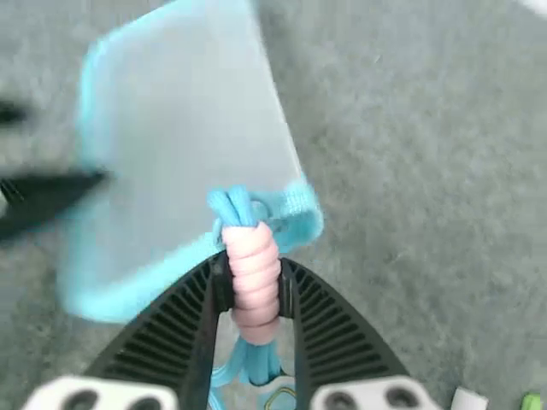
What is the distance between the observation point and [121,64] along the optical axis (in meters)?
0.30

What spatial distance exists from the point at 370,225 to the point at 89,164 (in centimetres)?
21.2

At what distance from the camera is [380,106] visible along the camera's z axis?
1.065 ft

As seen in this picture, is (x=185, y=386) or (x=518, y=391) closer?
(x=185, y=386)

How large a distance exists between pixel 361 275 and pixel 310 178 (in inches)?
3.23

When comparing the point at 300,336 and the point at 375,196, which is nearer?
the point at 300,336

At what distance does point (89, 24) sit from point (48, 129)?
3.64 inches

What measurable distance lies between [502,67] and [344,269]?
24.1 cm

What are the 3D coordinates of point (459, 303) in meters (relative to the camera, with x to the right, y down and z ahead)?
(0.132, 0.073, 0.288)

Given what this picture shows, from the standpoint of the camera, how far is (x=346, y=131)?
1.029ft

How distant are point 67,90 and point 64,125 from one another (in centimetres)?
2.9

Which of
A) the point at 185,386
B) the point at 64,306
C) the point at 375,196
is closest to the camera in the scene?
the point at 185,386

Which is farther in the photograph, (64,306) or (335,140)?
(335,140)

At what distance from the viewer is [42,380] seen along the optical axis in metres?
0.24

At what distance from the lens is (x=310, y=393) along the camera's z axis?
8.0 centimetres

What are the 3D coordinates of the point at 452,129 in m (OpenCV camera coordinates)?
(0.145, -0.064, 0.328)

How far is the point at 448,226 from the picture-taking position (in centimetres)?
30.3

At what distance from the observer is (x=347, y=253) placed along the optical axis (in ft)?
0.94

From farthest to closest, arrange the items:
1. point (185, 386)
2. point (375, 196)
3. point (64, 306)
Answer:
point (375, 196) > point (64, 306) > point (185, 386)

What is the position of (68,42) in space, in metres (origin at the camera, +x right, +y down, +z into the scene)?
(-0.168, -0.129, 0.305)

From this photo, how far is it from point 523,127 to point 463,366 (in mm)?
208

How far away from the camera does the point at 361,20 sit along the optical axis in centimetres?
34.6

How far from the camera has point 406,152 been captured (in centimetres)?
31.5
